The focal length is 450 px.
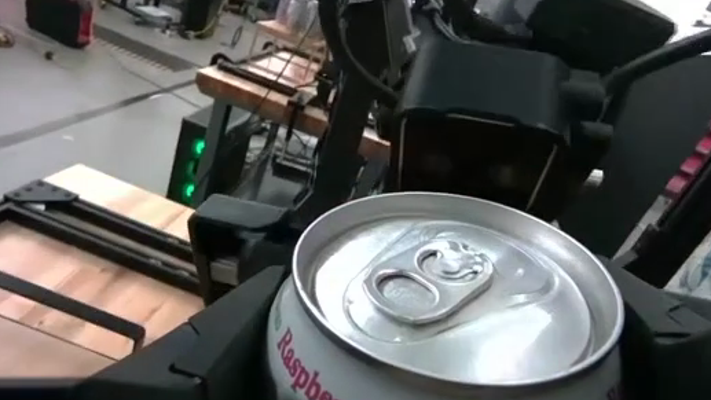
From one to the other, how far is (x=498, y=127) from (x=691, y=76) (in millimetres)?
3663

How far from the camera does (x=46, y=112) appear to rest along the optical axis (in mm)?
2649

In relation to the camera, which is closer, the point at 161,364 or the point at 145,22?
the point at 161,364

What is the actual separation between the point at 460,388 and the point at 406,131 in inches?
3.68

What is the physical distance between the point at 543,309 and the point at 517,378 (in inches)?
0.66

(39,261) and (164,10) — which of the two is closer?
(39,261)

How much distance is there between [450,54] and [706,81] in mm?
3526

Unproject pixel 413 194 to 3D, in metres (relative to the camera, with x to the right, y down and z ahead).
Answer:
(0.013, -0.001, 0.099)

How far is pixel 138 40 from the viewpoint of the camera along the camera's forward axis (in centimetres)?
453.2

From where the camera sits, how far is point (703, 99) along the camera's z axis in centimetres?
277.0

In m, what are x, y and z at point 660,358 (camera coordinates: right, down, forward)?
(0.043, 0.022, 0.061)

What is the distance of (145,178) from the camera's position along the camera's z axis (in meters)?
2.400

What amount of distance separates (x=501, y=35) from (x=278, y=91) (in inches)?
59.21

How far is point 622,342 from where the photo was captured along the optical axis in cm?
7.2

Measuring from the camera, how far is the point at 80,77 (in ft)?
10.700

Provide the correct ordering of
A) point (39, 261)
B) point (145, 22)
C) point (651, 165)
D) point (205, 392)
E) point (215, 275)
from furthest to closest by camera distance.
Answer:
point (145, 22)
point (651, 165)
point (39, 261)
point (215, 275)
point (205, 392)

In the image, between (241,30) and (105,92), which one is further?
(241,30)

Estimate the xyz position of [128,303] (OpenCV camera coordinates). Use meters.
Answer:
(-0.266, 0.121, 0.514)

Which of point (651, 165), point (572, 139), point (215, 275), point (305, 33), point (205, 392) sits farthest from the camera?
point (651, 165)

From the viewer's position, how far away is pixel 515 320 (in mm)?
73

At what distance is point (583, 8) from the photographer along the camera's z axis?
0.546 feet

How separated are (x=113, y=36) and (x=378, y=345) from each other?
5199 millimetres

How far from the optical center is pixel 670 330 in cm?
6.8
